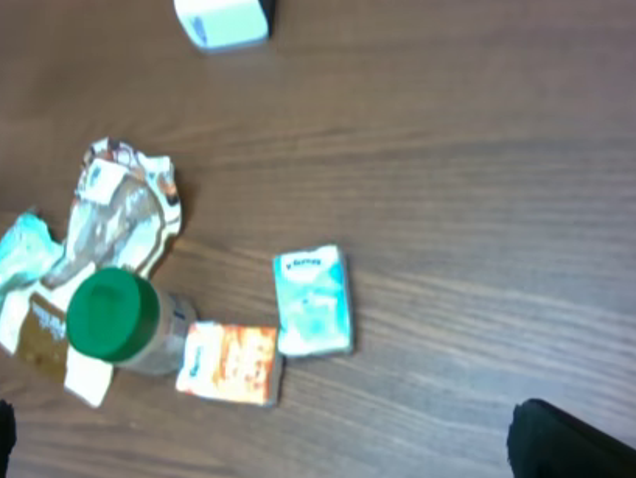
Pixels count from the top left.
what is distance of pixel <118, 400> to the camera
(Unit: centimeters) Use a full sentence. The camera sees pixel <118, 400> at a depth of 40.5cm.
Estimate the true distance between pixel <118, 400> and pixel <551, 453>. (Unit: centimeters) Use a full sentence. The estimated distance from pixel <551, 453> to pixel <118, 400> is 39.2cm.
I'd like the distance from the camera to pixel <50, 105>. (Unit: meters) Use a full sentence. Looking through the camera, pixel <50, 105> is about 0.585m away.
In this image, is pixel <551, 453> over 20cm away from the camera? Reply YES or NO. NO
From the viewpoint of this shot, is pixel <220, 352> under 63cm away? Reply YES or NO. YES
